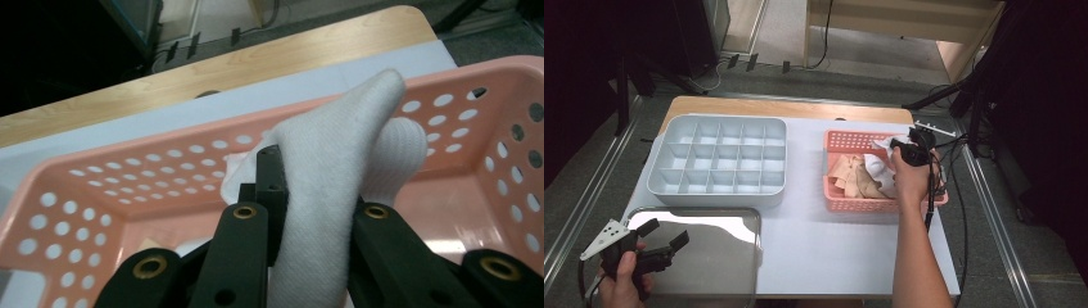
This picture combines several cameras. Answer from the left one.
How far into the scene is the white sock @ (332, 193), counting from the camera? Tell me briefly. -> About 7.4 cm from the camera.
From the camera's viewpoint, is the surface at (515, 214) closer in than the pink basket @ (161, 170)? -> Yes
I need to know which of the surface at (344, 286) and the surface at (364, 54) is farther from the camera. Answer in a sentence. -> I'd go with the surface at (364, 54).
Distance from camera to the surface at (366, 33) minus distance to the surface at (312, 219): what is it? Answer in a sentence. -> The gap is 22.9 cm.
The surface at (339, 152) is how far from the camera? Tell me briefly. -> About 7.7 cm.
